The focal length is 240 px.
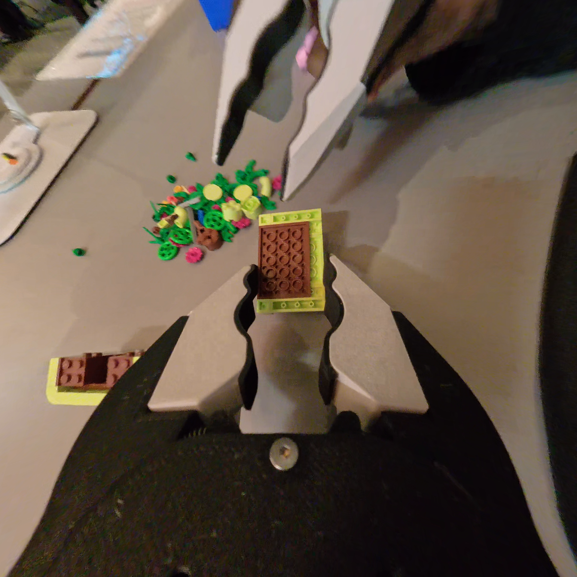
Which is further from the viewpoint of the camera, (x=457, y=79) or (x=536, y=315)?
(x=457, y=79)

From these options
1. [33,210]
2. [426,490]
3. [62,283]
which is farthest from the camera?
[33,210]

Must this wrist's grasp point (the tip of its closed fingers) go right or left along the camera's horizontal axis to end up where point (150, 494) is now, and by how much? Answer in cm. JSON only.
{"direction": "left", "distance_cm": 2.5}

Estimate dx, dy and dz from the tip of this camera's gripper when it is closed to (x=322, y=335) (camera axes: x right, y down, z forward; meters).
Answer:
(0.022, 0.046, 0.007)

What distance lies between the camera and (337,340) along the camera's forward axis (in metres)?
0.082

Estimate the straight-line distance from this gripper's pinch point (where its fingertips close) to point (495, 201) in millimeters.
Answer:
151

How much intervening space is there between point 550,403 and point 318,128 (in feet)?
0.578

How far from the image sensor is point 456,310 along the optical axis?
14.8 centimetres

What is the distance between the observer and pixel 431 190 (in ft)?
0.595

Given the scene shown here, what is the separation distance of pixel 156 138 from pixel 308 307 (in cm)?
29.1

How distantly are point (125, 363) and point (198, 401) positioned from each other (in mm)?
97

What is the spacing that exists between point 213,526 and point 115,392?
0.044 meters

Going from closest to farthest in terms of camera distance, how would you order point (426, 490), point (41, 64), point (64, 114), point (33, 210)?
point (426, 490) < point (33, 210) < point (64, 114) < point (41, 64)

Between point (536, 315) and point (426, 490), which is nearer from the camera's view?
point (426, 490)

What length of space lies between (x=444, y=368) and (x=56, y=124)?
53.2 centimetres

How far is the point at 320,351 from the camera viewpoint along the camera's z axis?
156 millimetres

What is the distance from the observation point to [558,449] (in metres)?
0.109

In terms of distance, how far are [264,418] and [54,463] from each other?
5.94 inches

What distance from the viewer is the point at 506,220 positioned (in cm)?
16.1

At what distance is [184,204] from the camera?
22.0 centimetres

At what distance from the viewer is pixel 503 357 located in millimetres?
134

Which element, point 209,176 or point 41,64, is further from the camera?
point 41,64

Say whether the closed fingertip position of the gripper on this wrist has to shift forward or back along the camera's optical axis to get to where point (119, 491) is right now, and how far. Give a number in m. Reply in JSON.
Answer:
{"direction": "back", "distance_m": 0.108}

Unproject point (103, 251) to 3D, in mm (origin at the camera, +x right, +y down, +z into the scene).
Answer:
(-178, -35, 233)

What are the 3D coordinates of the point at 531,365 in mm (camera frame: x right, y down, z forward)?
(130, 41, 130)

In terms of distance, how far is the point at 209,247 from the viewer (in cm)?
19.9

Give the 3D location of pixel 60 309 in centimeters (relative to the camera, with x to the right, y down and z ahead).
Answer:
(-20.5, 1.9, 21.7)
